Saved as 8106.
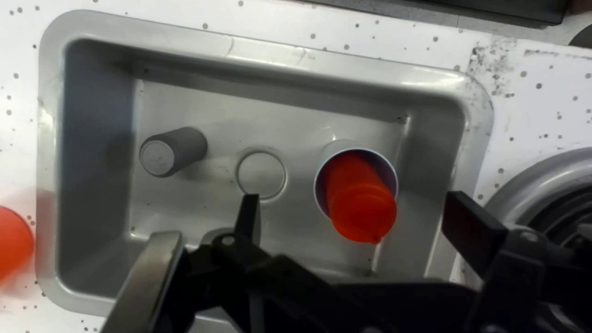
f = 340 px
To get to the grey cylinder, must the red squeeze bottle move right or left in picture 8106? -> left
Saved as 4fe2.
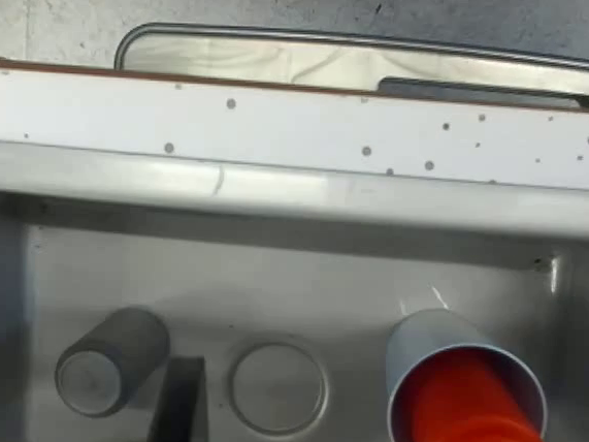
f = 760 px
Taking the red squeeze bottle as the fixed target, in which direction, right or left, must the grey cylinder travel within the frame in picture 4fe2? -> right
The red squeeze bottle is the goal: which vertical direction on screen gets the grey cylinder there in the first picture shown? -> down
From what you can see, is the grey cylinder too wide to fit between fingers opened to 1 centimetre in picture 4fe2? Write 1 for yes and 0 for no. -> 1
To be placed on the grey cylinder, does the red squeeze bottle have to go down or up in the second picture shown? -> up
